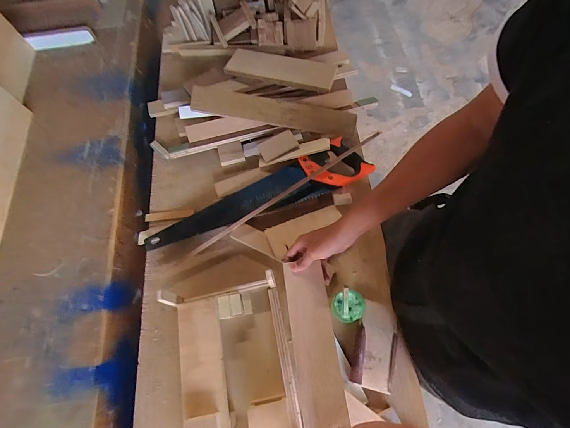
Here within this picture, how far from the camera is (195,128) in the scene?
2.289ft

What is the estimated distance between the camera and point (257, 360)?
1.797 ft

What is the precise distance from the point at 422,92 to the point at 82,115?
5.597 feet

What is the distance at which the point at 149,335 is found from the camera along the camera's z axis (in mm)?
573

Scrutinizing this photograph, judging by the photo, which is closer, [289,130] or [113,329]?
[113,329]

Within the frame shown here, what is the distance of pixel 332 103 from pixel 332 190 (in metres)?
0.240

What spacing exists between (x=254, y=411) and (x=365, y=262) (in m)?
0.344

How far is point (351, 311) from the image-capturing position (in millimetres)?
570

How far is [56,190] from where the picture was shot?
67.7cm

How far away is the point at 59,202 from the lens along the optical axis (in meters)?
0.669

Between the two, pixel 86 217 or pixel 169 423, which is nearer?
pixel 169 423

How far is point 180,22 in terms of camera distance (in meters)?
0.794

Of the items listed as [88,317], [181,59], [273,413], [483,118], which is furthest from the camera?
[181,59]

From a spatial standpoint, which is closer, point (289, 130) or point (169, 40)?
point (289, 130)

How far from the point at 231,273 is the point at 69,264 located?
1.151 feet

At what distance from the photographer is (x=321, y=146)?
66.7 centimetres

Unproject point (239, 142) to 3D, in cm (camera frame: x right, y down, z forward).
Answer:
(-11.3, -17.9, 71.9)

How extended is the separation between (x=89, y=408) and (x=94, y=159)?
53.6 cm

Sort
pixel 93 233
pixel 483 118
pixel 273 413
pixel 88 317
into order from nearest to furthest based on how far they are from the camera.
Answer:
1. pixel 483 118
2. pixel 273 413
3. pixel 88 317
4. pixel 93 233

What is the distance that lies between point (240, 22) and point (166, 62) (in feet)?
0.813

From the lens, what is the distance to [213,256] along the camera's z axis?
0.633 meters

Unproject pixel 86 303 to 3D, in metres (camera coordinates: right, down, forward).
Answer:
(-0.406, 0.183, 0.588)

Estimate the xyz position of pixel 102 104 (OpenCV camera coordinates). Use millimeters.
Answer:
(-486, -292, 766)
